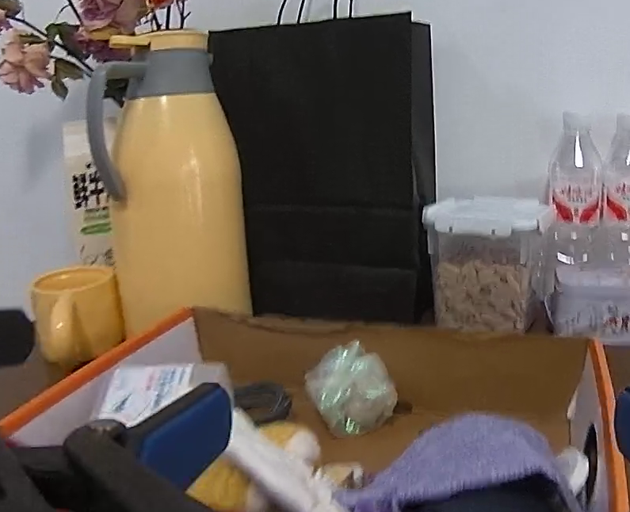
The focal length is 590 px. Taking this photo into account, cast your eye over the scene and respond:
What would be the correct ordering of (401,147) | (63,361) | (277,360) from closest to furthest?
(277,360) < (63,361) < (401,147)

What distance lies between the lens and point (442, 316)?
602 mm

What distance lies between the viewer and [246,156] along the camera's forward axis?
0.667 m

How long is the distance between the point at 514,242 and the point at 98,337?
0.428 meters

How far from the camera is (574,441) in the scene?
36.3 cm

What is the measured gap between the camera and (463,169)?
68.1 cm

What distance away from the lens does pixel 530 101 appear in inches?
24.91

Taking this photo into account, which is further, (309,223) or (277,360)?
(309,223)

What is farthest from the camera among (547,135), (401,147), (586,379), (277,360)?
(547,135)

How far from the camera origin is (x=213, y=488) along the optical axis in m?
0.271

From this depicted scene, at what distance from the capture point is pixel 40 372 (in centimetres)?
54.9

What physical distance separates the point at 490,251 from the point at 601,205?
0.149 metres

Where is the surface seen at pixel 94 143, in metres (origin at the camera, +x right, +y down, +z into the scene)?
(-0.204, -0.100, 0.505)

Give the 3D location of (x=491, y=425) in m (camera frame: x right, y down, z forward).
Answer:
(0.096, 0.095, 0.308)

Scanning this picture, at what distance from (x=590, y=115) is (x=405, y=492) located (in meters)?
0.532

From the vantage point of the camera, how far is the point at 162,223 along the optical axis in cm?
54.6

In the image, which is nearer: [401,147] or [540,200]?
[401,147]

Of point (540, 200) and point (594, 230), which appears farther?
point (540, 200)

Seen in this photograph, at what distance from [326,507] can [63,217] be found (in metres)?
0.848

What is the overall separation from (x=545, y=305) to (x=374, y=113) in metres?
0.273

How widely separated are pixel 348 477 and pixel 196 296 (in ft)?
0.907

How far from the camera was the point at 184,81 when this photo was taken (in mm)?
545

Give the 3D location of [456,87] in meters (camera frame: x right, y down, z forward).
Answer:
(0.162, -0.199, 0.661)
